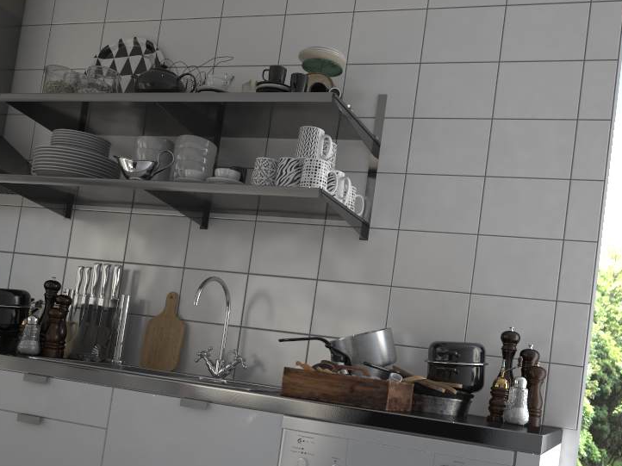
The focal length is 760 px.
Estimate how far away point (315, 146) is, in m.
2.274
